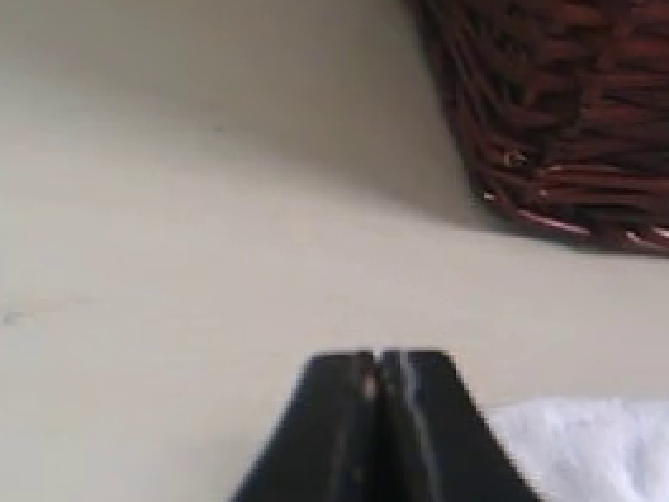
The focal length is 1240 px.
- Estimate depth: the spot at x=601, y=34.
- 41.3 centimeters.
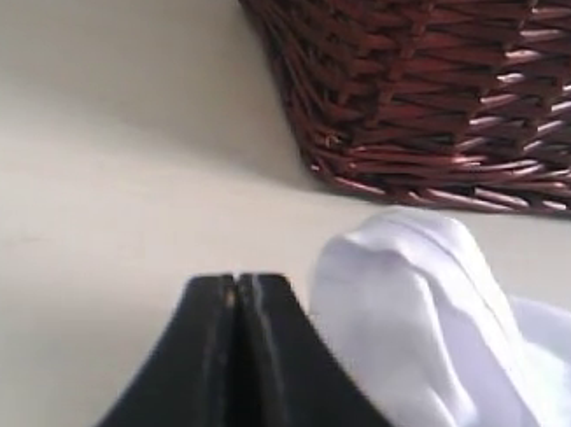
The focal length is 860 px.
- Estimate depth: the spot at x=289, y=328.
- 10.0 centimeters.
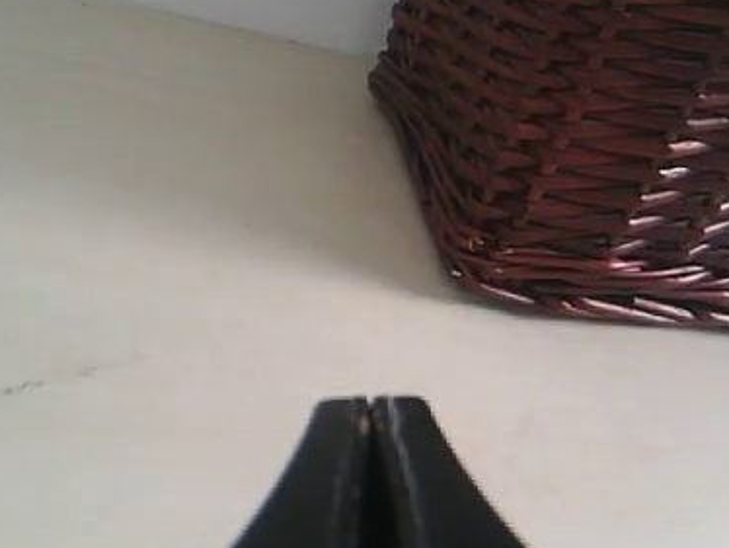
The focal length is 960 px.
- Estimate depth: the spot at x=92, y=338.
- 38.2 centimeters.
